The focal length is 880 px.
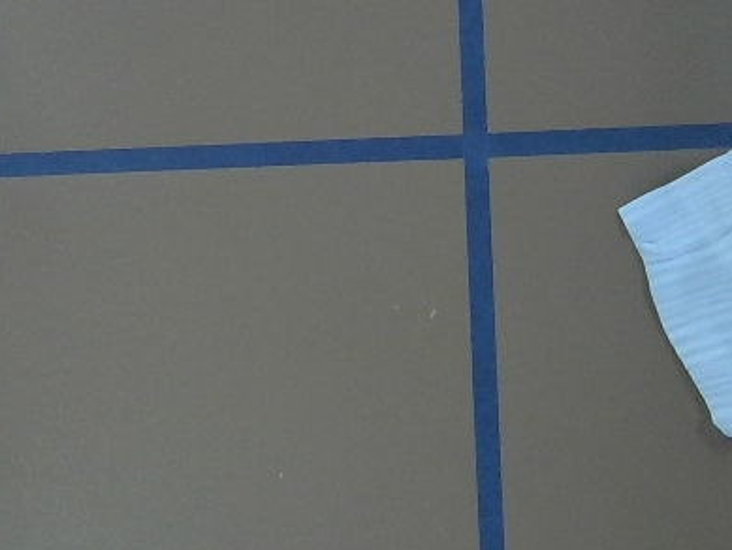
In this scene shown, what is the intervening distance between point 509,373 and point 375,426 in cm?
5.8

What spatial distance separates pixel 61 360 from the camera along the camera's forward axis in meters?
0.369

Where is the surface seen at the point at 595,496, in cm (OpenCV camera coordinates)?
(9.2, 8.8, 36.0)

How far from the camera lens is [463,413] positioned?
36.1 centimetres

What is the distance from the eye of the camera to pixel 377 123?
358mm

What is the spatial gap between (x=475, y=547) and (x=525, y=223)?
0.132 m

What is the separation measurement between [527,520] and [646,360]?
0.080 m

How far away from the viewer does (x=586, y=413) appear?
360mm

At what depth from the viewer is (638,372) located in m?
0.359

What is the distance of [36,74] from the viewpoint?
1.195 feet

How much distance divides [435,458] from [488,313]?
0.063 metres

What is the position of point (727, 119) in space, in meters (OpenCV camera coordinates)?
(0.145, -0.062, 0.352)

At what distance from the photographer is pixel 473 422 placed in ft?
1.185

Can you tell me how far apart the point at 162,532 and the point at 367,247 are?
0.477ft

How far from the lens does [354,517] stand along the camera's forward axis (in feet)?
1.196

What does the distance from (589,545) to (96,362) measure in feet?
0.704

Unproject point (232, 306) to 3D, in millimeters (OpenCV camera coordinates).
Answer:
(-56, 13, 364)

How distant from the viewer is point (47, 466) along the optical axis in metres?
0.370
